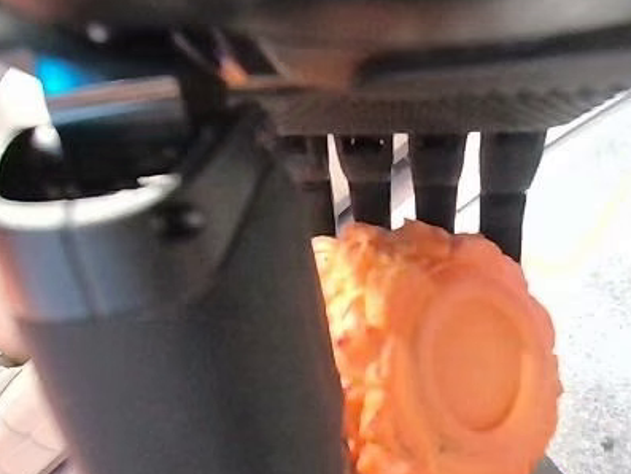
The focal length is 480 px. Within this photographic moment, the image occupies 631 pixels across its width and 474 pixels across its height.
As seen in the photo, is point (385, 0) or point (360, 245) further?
point (360, 245)

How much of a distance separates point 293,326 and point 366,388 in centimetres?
3.2

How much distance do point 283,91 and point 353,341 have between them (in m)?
0.046

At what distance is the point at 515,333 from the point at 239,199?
0.073 m

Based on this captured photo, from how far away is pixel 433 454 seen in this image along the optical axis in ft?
0.277

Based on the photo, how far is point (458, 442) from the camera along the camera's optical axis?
0.087 m

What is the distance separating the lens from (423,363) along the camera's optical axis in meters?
0.086

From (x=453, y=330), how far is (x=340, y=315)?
2.3 centimetres

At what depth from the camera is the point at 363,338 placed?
3.36 inches

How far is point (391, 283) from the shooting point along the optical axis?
88 mm

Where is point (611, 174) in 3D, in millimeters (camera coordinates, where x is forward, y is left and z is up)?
(202, -133, 29)

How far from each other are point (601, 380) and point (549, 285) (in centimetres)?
5.5

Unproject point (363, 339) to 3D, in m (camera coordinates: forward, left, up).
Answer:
(0.085, -0.009, -0.019)

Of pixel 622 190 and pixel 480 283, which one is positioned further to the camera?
pixel 622 190

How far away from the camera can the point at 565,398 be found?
0.152m

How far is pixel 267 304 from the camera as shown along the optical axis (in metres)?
0.056

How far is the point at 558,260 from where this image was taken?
197 mm

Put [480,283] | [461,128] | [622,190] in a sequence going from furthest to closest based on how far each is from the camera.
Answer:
[622,190]
[480,283]
[461,128]

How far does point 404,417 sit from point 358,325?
0.019 metres

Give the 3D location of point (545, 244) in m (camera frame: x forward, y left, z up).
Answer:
(0.212, -0.108, -0.003)

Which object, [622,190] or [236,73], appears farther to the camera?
[622,190]

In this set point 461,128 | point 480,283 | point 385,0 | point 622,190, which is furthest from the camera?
point 622,190

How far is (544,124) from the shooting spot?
74 millimetres
